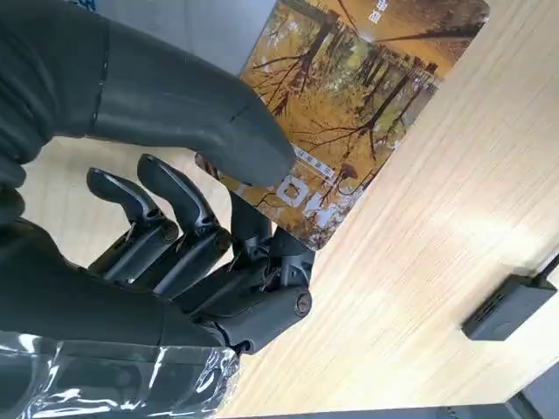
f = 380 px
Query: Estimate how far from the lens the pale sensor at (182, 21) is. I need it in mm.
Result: Maybe 111 mm.
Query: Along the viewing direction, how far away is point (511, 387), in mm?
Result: I'd say 473 mm.
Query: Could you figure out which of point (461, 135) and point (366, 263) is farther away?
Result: I think point (366, 263).
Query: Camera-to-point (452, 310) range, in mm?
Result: Looks like 303 mm.
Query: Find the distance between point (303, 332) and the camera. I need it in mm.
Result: It's about 252 mm away.
